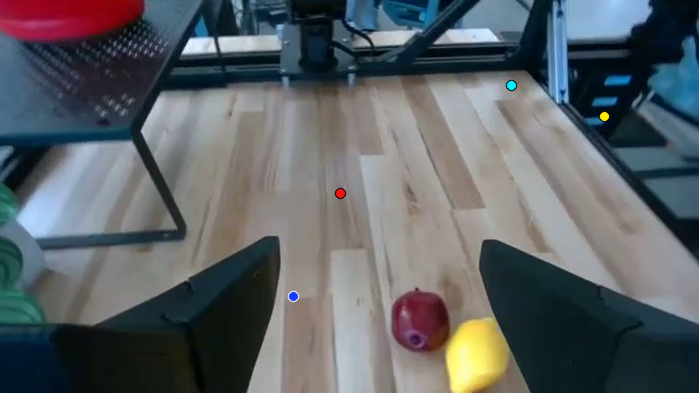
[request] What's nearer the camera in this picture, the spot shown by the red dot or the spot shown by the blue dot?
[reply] The spot shown by the blue dot.
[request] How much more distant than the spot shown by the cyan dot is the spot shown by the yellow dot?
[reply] Approximately 9.5 cm.
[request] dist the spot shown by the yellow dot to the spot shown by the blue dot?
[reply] Approximately 70.3 cm.
